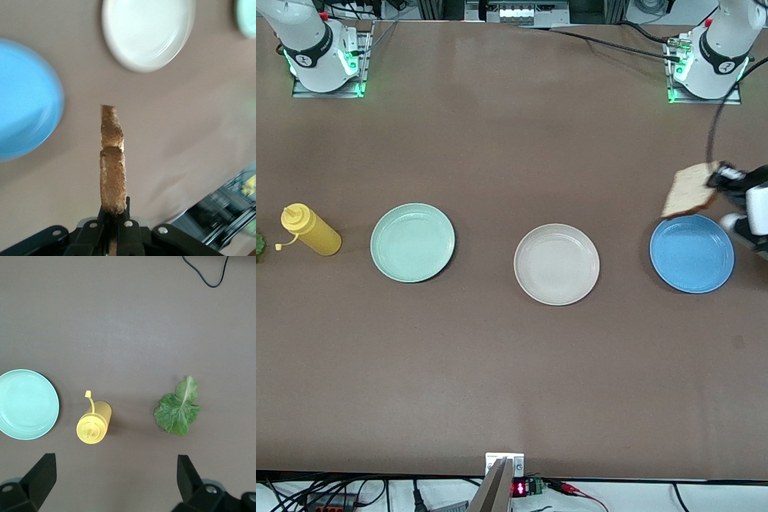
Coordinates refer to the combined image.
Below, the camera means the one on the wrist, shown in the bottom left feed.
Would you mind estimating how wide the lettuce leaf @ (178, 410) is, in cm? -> 10.6cm
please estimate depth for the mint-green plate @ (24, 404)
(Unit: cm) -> 58.3cm
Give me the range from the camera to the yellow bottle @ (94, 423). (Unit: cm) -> 41.8cm
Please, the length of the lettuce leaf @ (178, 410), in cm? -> 16.1cm
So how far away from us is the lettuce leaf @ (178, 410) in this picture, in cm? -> 57.4cm
